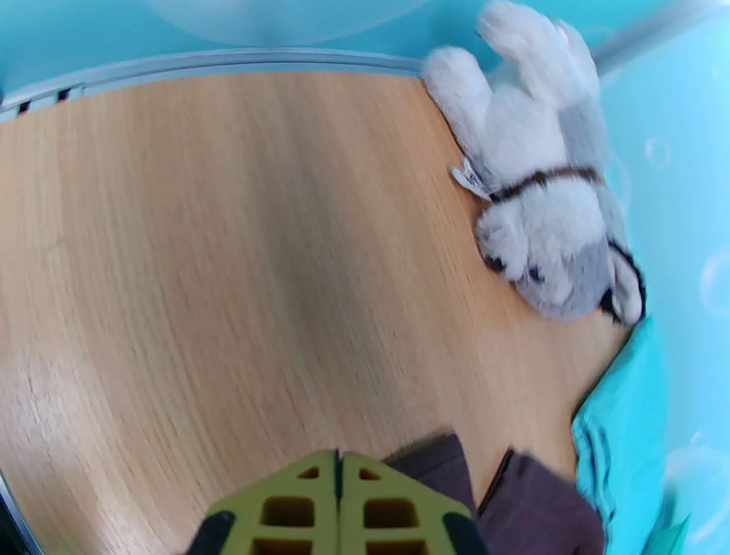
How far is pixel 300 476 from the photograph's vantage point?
7.3 cm

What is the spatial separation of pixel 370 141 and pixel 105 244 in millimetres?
171

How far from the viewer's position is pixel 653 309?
0.462 m

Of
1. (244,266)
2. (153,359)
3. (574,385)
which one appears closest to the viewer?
(153,359)

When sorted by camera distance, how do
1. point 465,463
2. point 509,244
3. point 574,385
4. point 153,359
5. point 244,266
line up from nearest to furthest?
point 153,359
point 244,266
point 465,463
point 509,244
point 574,385

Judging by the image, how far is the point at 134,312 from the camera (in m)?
0.155

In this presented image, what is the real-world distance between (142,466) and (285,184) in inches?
6.37

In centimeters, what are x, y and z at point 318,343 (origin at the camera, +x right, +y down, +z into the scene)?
(-1.3, 3.1, 19.3)

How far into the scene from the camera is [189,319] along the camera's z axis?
0.545ft

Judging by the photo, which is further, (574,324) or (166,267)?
(574,324)

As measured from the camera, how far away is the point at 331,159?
221 millimetres

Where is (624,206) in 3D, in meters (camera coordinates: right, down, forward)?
(0.454, -0.120, 0.475)

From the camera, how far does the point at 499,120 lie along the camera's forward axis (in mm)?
237

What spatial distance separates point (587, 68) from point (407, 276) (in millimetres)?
232

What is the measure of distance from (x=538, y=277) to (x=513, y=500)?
0.551 feet

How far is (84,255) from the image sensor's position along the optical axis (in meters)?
0.147

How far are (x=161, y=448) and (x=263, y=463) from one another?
0.049m

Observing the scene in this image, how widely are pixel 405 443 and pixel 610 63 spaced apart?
0.603 m

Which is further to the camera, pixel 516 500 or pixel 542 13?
pixel 542 13

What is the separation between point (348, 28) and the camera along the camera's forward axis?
11.09 inches

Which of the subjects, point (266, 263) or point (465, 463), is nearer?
point (266, 263)

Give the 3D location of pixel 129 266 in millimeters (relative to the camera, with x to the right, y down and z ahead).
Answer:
(-99, -7, 157)

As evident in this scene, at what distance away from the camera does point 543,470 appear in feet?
0.831
